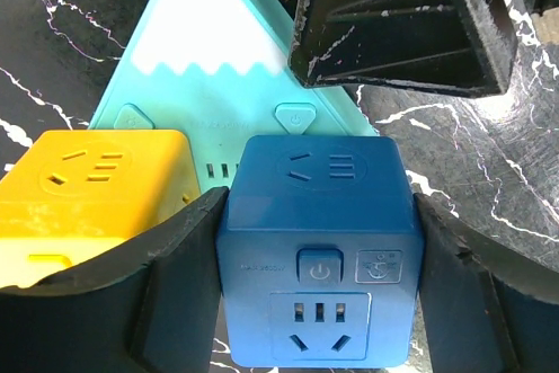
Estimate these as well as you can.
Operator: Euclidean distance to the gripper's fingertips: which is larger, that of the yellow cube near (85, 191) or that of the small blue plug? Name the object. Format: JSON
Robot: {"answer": "yellow cube"}
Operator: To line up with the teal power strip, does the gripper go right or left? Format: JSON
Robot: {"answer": "left"}
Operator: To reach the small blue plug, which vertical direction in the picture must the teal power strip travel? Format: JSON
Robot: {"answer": "down"}
